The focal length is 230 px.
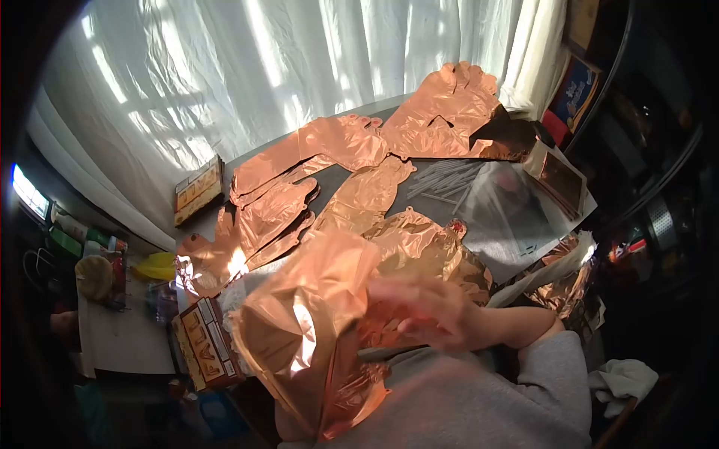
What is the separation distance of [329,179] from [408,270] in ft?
0.89

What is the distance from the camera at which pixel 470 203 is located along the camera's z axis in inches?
17.88

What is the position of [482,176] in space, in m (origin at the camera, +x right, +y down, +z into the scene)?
(0.273, -0.106, 0.479)

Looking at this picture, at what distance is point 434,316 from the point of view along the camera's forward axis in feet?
0.65

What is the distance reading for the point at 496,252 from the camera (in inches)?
16.09

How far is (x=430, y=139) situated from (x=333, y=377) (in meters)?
0.54

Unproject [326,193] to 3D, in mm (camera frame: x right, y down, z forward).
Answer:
(-86, -64, 504)

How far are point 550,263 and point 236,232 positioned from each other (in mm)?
969

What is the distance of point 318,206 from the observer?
1.617ft

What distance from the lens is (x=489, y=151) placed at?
0.50 m

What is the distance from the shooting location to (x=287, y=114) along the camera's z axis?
586mm

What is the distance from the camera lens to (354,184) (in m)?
0.50

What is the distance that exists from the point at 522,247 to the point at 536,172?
0.707 ft

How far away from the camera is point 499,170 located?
0.48m

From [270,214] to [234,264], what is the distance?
0.14 meters

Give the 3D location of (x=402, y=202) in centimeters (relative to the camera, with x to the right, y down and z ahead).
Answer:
(7.5, -4.1, 47.3)

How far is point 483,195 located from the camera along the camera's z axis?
0.46 metres
